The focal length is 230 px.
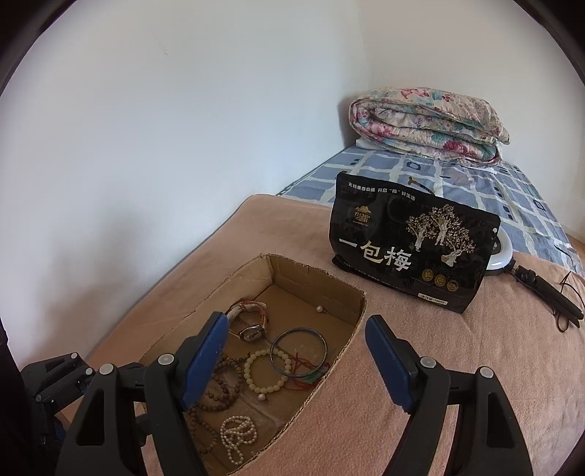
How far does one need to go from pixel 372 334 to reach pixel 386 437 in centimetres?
17.1

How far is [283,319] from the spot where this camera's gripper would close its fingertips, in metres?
0.180

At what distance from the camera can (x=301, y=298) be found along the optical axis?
12.73 inches

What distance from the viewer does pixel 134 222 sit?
340 millimetres

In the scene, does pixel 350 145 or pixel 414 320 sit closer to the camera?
pixel 414 320

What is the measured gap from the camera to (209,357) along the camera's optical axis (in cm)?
8.5

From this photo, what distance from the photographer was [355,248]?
0.321m

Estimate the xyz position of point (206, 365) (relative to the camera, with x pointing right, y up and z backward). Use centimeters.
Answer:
(-3.6, -4.6, -8.1)

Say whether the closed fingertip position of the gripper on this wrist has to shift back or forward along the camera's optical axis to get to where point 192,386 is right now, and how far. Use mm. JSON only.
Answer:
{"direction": "back", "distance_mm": 63}

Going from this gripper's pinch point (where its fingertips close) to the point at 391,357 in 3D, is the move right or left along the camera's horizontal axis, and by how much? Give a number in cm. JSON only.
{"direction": "right", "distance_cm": 3.9}

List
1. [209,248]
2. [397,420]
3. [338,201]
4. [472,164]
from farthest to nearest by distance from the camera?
[472,164] > [209,248] > [338,201] > [397,420]

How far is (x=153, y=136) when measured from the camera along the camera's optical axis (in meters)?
0.317

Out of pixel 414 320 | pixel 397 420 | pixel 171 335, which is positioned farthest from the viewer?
pixel 414 320

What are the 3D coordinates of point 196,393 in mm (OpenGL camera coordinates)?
(-36, -52, -67)

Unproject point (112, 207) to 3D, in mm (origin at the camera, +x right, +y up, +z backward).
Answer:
(-318, 83, -295)

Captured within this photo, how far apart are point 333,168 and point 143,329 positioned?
2.520ft

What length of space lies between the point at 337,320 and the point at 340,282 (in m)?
0.060

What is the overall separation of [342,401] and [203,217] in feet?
1.473

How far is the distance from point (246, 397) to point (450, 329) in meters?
0.278

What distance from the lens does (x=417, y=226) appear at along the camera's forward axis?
25.8 centimetres

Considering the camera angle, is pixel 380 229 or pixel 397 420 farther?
pixel 380 229

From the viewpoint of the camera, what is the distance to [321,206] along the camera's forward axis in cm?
51.9

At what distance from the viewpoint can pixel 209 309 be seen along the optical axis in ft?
0.905

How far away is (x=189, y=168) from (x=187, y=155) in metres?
0.030

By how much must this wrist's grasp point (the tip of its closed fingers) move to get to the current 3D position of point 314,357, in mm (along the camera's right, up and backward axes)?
(24, -86, -120)

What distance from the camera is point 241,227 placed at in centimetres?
50.3
